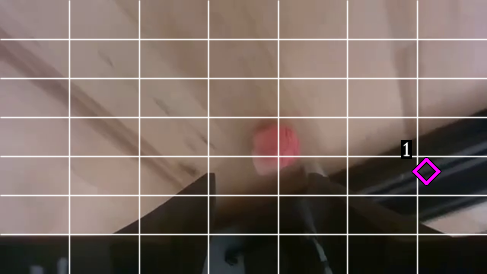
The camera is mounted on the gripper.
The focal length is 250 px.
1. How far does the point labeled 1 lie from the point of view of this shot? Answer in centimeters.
About 16.3cm
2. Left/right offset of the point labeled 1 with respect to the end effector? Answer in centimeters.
Right 11.3cm
